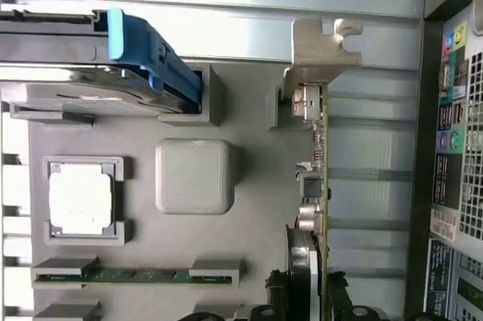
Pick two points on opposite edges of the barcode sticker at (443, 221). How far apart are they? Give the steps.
Actual size ≈ 1.7 cm
Opposite edges: (440, 235), (446, 212)
Apparent size = sqrt((446 - 440)^2 + (235 - 212)^2) = 24 px
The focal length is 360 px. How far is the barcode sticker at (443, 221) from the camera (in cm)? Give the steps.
Distance from the camera = focal length * actual size / apparent size = 360 * 1.7 / 24 = 25.5 cm
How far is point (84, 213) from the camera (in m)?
0.260
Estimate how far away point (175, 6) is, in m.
0.270
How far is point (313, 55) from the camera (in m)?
0.123
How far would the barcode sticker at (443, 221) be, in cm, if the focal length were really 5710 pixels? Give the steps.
Distance from the camera = focal length * actual size / apparent size = 5710 * 1.7 / 24 = 404.5 cm
